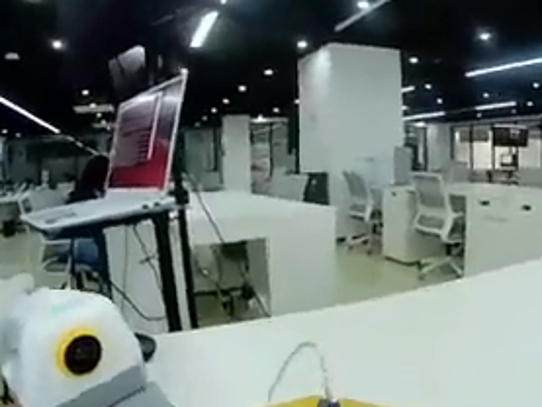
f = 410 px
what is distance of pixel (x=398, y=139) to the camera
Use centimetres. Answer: I'd estimate 504.1 cm.
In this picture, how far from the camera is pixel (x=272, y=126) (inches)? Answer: Close to 219.5 in.
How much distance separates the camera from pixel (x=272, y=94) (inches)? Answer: Maybe 222.1 in.
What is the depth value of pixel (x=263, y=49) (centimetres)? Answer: Its depth is about 547.3 cm.
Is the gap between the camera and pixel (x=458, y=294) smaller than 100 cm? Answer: Yes.
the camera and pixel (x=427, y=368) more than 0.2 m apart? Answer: Yes.
